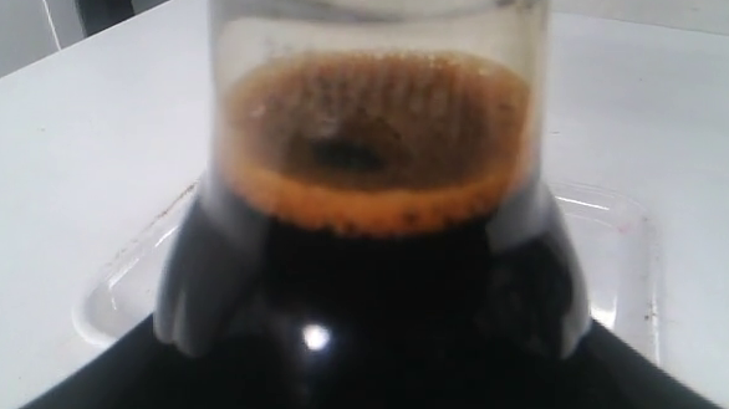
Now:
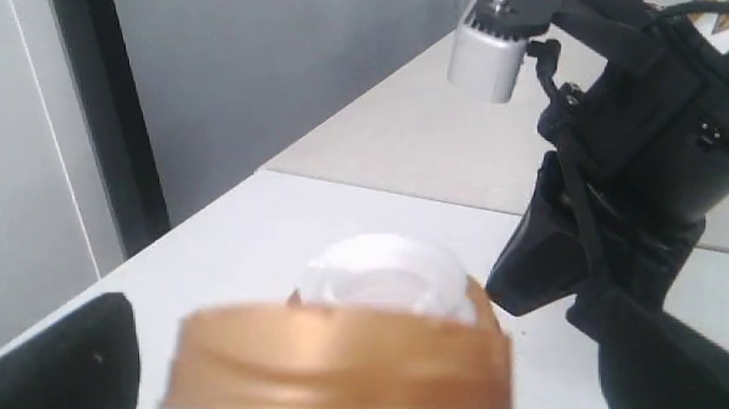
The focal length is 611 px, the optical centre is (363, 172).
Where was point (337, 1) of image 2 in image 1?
out of view
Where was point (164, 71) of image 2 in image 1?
out of view
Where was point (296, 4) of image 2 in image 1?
out of view
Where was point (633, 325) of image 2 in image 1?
on the gripper
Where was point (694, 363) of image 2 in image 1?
on the gripper
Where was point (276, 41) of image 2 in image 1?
out of view
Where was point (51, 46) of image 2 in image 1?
out of view
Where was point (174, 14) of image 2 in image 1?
out of view
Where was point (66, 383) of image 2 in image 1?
on the gripper
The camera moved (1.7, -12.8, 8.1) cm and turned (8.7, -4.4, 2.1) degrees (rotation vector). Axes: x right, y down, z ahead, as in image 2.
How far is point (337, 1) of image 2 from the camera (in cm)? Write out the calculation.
Same point in image 1: out of view, so can't triangulate
Estimated depth ≈ 133.3 cm
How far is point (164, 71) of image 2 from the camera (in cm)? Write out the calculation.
Same point in image 1: out of view, so can't triangulate
Estimated depth ≈ 96.2 cm
